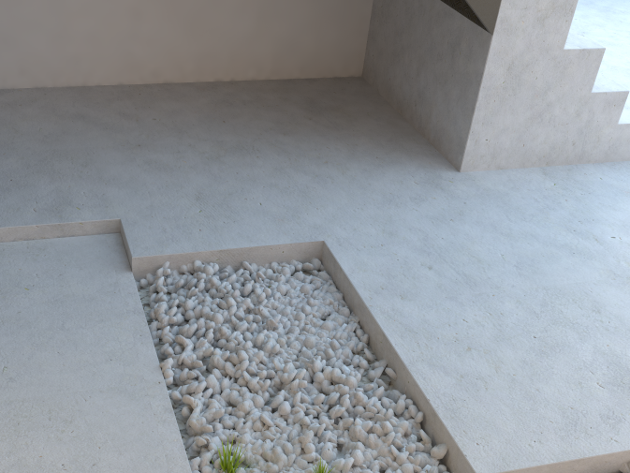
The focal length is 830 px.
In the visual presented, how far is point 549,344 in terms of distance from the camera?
2.65m

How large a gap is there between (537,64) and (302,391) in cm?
182

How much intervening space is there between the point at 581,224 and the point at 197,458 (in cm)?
195

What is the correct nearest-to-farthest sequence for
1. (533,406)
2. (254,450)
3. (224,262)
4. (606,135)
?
(254,450) < (533,406) < (224,262) < (606,135)

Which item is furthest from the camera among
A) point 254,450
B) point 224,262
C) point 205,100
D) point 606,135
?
point 205,100

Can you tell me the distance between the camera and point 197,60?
13.9 feet

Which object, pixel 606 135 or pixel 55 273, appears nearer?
pixel 55 273

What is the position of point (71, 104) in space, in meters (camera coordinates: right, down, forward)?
(-1.14, -0.61, 3.90)

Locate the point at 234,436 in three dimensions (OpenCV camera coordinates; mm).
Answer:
(-221, 553, 2236)

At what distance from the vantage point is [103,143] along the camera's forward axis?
357 centimetres

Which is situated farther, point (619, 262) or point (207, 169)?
point (207, 169)

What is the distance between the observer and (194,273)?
9.60ft

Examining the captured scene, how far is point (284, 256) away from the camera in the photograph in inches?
120

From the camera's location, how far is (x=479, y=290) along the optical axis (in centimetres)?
288

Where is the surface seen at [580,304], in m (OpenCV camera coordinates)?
(0.90, 0.24, 2.87)

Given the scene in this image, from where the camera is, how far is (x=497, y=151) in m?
3.69

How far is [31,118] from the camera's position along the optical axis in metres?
3.72

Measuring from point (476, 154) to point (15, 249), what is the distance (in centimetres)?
195

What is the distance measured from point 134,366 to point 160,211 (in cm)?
85

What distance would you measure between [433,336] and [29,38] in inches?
97.1

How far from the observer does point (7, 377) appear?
7.58ft

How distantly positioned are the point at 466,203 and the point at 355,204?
463 millimetres

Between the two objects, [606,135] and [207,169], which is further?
[606,135]
